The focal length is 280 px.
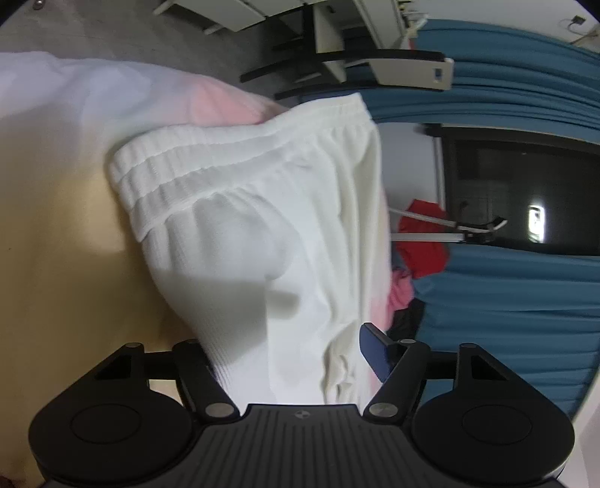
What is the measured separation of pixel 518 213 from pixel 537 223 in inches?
7.93

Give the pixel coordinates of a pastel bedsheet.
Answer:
[56, 225]

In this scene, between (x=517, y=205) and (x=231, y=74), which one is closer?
(x=231, y=74)

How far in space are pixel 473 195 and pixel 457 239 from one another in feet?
2.614

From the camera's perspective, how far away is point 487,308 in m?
1.698

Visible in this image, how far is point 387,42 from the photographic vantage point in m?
1.105

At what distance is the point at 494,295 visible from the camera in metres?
1.691

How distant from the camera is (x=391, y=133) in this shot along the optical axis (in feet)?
6.212

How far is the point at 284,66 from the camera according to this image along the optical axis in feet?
3.725

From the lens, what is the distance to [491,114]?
4.781 ft

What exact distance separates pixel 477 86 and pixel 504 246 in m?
1.238

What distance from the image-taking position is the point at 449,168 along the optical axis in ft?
5.919

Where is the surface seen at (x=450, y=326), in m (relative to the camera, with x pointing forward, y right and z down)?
(1.861, 1.123, 0.477)

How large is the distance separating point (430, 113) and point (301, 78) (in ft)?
3.148

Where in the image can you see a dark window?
(525, 187)

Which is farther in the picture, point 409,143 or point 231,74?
point 409,143

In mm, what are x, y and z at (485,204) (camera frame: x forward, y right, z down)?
(1767, 1398, -446)

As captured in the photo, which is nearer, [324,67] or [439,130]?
[324,67]

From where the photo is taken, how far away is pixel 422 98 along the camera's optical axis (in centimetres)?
164.2
